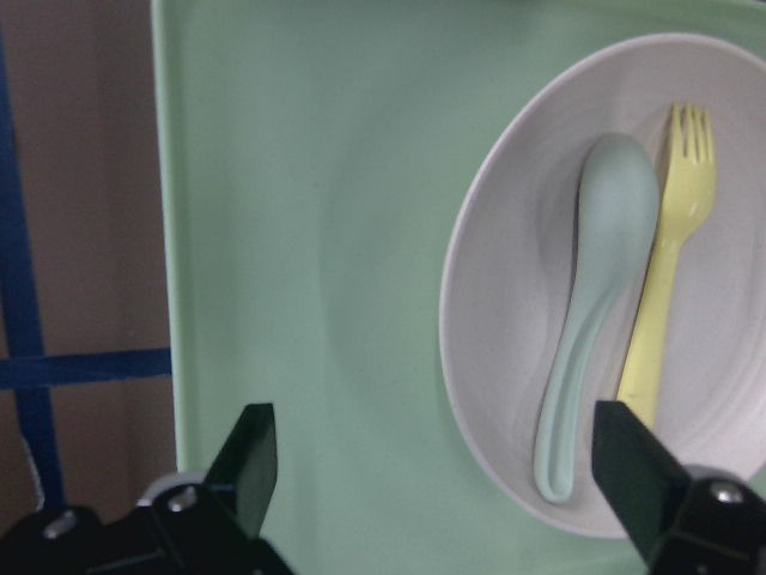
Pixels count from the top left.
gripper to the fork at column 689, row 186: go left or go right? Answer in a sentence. The fork at column 689, row 186 lies to the gripper's right.
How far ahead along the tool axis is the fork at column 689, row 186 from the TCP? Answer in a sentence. The fingertips would draw level with the fork at column 689, row 186 after a forward move of 7.8 cm.
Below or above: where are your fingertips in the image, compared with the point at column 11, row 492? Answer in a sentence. The fingertips appear above the point at column 11, row 492 in the image.
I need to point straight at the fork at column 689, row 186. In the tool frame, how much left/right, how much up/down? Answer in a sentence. In the tool frame, pointing the fingers straight at the fork at column 689, row 186 calls for a shift of 10.4 cm right and 6.4 cm up.
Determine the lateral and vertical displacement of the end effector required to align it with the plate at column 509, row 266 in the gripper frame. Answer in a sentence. The sideways and vertical offset from the gripper's axis to the plate at column 509, row 266 is 3.1 cm right and 3.5 cm up.
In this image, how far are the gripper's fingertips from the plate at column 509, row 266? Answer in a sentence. The Euclidean distance from the gripper fingertips to the plate at column 509, row 266 is 7.4 cm.
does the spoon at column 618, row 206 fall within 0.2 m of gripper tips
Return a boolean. True
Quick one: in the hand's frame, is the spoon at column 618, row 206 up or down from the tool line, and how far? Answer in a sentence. The TCP, moving up or down in the tool frame to center on the spoon at column 618, row 206, needs to go 5.7 cm up.
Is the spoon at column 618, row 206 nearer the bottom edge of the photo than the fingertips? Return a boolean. False.
